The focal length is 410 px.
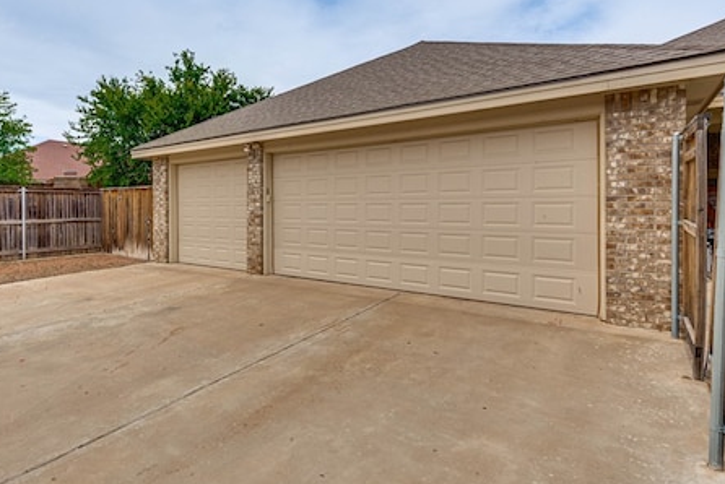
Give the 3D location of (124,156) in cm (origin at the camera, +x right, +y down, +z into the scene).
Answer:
(-1003, -359, 1623)

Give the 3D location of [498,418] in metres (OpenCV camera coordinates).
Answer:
(0.88, 1.16, 2.94)

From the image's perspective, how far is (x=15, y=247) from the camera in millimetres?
9888

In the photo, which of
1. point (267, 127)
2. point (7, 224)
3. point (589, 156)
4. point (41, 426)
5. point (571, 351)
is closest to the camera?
point (41, 426)

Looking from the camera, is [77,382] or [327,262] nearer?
[77,382]

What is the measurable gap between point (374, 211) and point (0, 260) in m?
9.72

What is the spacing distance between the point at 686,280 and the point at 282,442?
170 inches

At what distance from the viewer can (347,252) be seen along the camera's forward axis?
7248mm

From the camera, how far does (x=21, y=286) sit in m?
6.89

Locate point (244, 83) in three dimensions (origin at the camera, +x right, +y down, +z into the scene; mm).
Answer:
(-5746, -7675, 18935)

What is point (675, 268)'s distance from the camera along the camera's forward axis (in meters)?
4.68

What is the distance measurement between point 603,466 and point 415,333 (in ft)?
7.74

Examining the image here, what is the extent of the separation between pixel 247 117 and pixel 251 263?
335 centimetres

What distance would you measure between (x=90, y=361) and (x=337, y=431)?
101 inches

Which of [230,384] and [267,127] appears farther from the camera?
[267,127]

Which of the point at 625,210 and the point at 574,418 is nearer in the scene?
the point at 574,418

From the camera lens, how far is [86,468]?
222 centimetres

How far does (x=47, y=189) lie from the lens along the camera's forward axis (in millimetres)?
10484

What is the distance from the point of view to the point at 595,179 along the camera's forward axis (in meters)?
5.24

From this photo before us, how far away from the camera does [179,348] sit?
160 inches

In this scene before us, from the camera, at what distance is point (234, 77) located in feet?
61.3

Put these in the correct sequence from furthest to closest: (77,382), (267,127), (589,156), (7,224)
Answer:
1. (7,224)
2. (267,127)
3. (589,156)
4. (77,382)

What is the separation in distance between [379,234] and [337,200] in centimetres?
103
